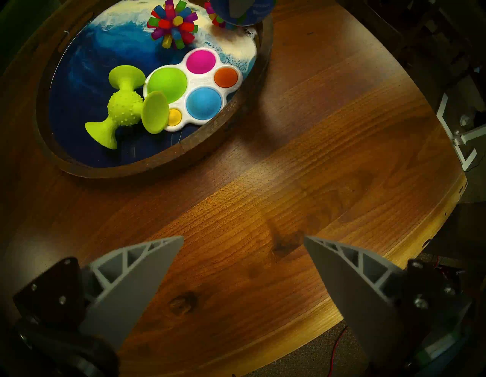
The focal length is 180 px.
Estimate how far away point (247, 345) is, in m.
0.234
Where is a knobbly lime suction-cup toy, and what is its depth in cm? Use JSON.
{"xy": [127, 108], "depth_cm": 20.4}
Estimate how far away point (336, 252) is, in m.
0.080
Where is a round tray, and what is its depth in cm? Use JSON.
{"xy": [203, 140], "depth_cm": 20.9}
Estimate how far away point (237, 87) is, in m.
0.248
